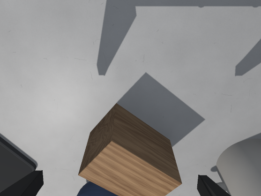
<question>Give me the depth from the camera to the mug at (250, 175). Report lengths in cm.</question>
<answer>approx. 19.7 centimeters</answer>
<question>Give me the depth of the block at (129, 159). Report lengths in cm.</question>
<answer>approx. 16.2 centimeters</answer>
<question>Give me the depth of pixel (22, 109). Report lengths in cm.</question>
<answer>approx. 21.1 centimeters</answer>
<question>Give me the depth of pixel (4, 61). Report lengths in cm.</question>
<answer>approx. 18.6 centimeters</answer>
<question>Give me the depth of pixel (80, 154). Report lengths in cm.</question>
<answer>approx. 24.2 centimeters</answer>
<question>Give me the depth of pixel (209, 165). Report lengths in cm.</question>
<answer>approx. 25.2 centimeters</answer>
